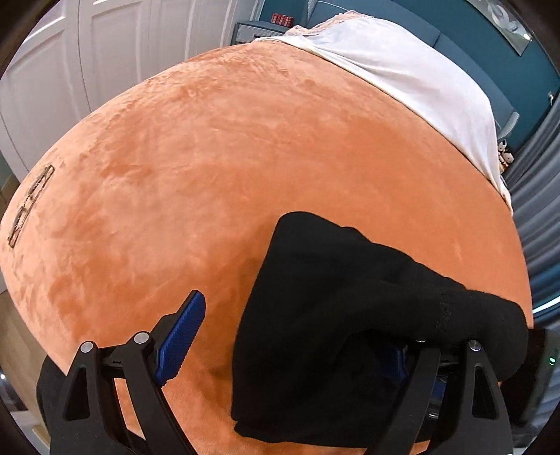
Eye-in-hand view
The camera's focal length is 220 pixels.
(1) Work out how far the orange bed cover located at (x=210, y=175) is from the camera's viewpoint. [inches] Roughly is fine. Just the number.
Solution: 10
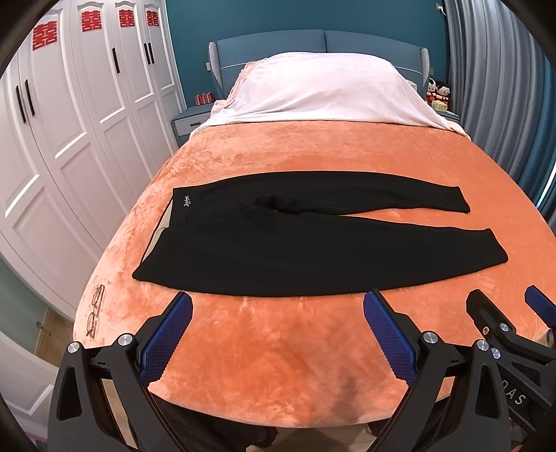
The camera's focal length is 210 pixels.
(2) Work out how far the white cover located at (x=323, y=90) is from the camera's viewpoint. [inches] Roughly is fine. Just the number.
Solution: 37
